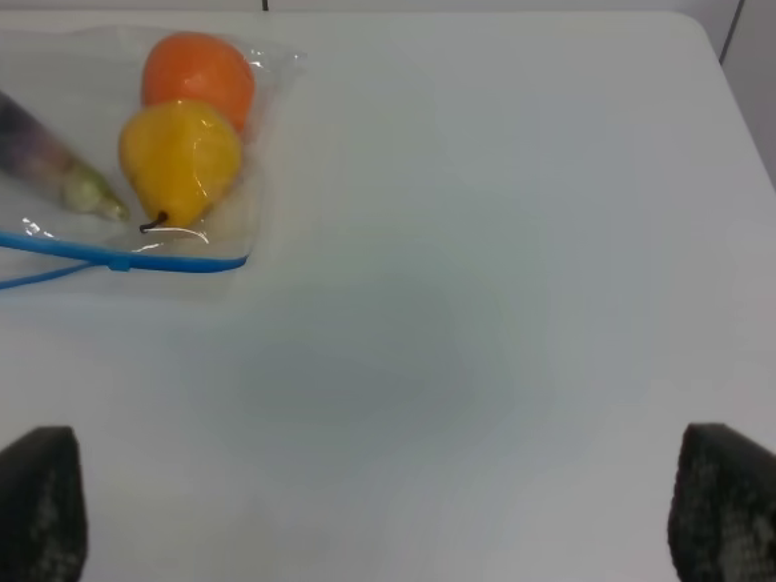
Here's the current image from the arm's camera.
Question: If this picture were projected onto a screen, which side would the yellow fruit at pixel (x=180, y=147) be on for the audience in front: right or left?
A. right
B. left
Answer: B.

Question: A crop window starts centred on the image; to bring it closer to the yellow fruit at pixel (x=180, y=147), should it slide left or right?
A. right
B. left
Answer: B.

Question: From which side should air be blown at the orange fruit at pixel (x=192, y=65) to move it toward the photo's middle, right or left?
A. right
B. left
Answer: B.

